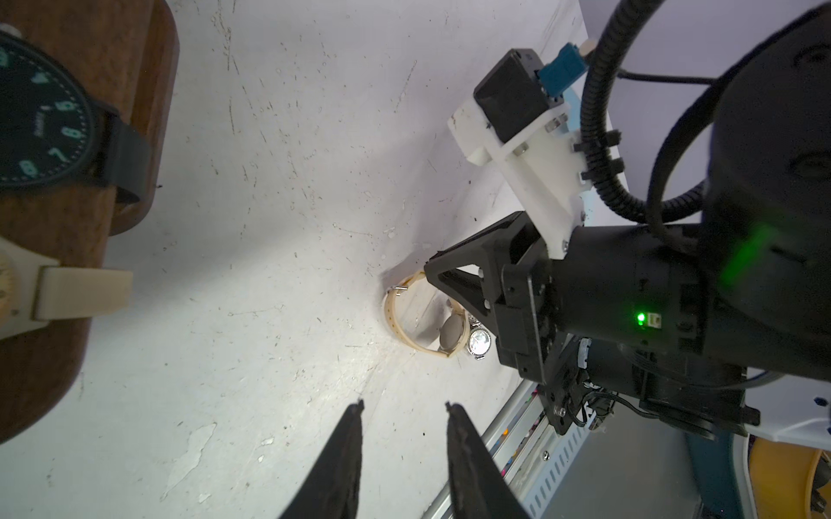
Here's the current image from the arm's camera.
Left or right: which way must the jaws travel to line up with the cream watch at pixel column 79, row 294?
Answer: left
How much farther forward along the approach axis is the cream watch at pixel column 79, row 294 than the fingertips? Measure in cm. Number only.
Answer: 1.3
camera image wise should i go up or down to be aiming at the cream watch at pixel column 79, row 294
Answer: up
